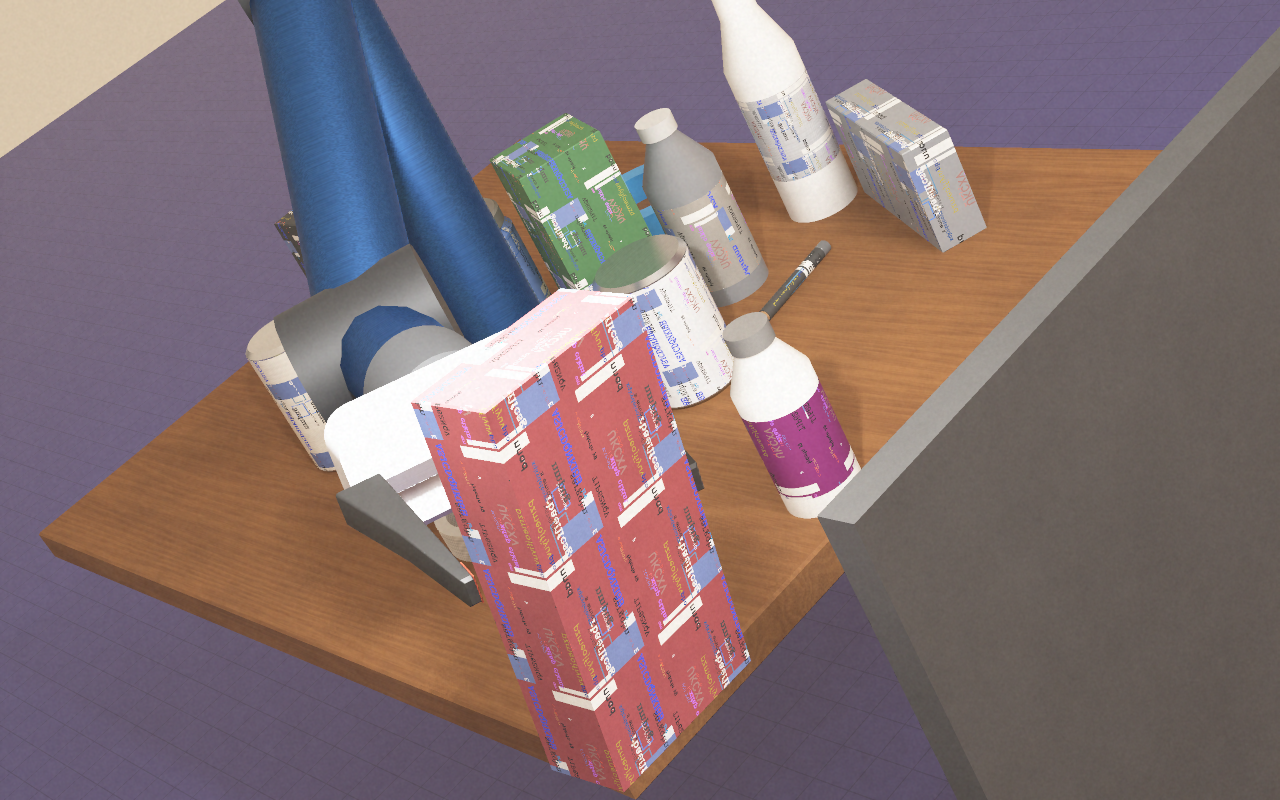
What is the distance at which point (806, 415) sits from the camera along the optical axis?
1204mm

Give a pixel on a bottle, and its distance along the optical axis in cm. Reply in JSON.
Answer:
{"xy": [788, 417], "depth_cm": 120.0}

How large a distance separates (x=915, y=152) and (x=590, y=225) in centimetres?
24.3

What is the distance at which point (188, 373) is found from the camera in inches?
143.34

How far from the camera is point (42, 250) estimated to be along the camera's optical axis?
4695mm

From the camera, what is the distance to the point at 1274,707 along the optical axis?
95.1 cm

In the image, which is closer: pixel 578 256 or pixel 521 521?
pixel 521 521

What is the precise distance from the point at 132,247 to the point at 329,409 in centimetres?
360.9

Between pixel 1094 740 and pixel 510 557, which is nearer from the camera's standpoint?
pixel 510 557

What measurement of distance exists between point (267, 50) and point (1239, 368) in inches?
20.73

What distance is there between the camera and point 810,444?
3.975 ft

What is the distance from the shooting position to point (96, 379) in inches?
150.57

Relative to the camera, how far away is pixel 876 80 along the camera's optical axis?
336.7 cm

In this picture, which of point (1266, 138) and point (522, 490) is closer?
point (522, 490)

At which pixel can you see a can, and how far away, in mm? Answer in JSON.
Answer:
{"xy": [673, 316], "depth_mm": 1381}

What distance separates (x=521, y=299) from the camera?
115.5 cm

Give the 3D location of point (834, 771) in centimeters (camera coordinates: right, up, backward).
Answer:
(19.8, -37.9, -199.0)

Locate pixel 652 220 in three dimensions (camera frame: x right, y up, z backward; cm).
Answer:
(1.1, 15.4, -167.5)

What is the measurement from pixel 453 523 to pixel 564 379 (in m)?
0.72
